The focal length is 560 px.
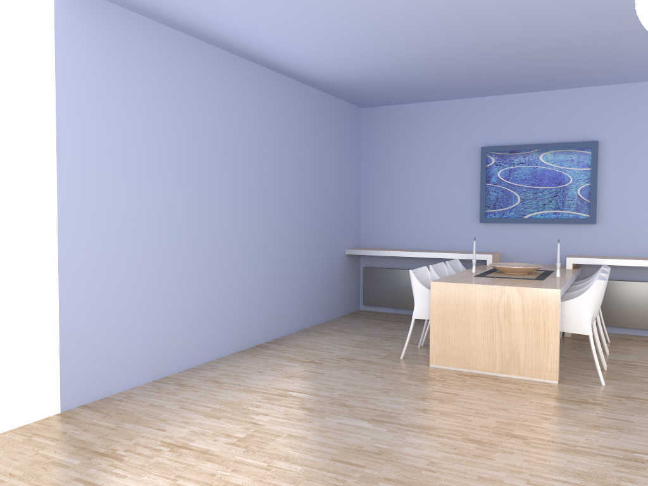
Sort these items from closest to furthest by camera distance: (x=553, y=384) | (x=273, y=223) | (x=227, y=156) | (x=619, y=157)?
(x=553, y=384) → (x=227, y=156) → (x=273, y=223) → (x=619, y=157)

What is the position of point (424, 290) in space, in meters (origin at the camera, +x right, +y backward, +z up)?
(0.87, -4.88, -0.41)

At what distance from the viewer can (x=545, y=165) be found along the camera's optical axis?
6342 mm

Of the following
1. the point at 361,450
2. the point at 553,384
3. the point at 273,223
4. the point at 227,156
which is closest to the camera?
the point at 361,450

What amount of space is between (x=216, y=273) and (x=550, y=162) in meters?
3.95

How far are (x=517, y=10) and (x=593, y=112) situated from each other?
2770 millimetres

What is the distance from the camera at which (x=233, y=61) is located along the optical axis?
16.4 feet

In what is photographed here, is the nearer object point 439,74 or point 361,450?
point 361,450

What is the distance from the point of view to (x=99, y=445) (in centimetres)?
306

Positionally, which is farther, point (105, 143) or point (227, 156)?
point (227, 156)

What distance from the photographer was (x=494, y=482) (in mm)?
2654

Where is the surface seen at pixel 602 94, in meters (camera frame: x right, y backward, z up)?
(3.03, -6.11, 1.61)

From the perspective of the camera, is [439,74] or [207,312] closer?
[207,312]

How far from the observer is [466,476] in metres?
2.71

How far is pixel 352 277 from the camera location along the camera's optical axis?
733cm

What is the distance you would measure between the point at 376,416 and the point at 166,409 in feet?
4.46

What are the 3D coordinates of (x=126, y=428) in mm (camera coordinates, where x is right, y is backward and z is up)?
(-1165, -3305, -1090)

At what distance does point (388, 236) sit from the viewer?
7.34 metres

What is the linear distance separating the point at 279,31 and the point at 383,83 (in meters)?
1.93

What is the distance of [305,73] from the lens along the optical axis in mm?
5674

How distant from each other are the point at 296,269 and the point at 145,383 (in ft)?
7.47

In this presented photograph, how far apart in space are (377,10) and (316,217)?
287cm

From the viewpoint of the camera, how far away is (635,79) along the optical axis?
19.1 feet
